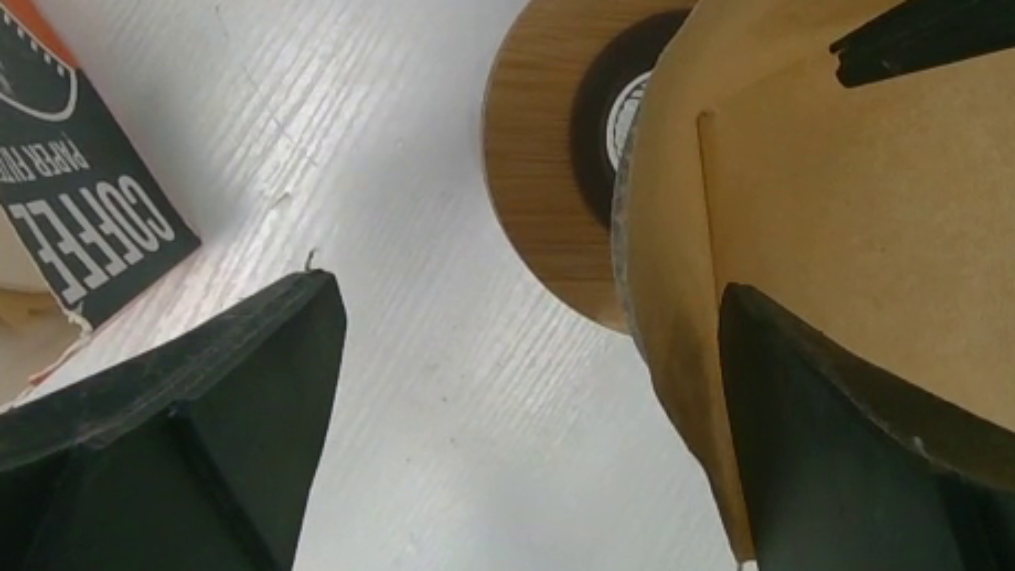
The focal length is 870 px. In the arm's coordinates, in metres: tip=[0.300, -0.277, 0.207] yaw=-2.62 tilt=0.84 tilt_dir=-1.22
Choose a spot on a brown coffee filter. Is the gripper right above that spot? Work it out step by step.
Brown coffee filter: pixel (994, 223)
Spot straight below the gripper: (458, 204)
Error right in the picture ≈ 0.083 m
Error up in the picture ≈ 0.011 m, after correcting for the viewing angle (in raw pixels, the point is below the landing spot)
Picture right, in the arm's axes = (cos(yaw), sin(yaw)) = (cos(-2.62), sin(-2.62)) = (-0.867, -0.498)
Picture up, in the arm's axes = (-sin(yaw), cos(yaw)) = (0.498, -0.867)
Move = error right · picture right + error up · picture up = 0.083 · (-0.867, -0.498) + 0.011 · (0.498, -0.867) = (-0.066, -0.051) m
Goal = tip + move = (0.300, -0.277) + (-0.066, -0.051) = (0.234, -0.328) m
Distance to move = √((-0.066)² + (-0.051)²) = 0.083 m
Lined up (within 0.02 m)? 0.083 ≥ 0.02, so no
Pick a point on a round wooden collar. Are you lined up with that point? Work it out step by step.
Round wooden collar: pixel (577, 56)
Spot straight below the gripper: (458, 204)
Error right in the picture ≈ 0.019 m
Error up in the picture ≈ 0.045 m
Picture right, in the arm's axes = (cos(yaw), sin(yaw)) = (cos(-2.62), sin(-2.62)) = (-0.867, -0.498)
Picture up, in the arm's axes = (-sin(yaw), cos(yaw)) = (0.498, -0.867)
Move = error right · picture right + error up · picture up = 0.019 · (-0.867, -0.498) + 0.045 · (0.498, -0.867) = (0.006, -0.048) m
Goal = tip + move = (0.300, -0.277) + (0.006, -0.048) = (0.306, -0.325) m
Distance to move = √(0.006² + (-0.048)²) = 0.048 m
Lined up (within 0.02 m)? 0.048 ≥ 0.02, so no
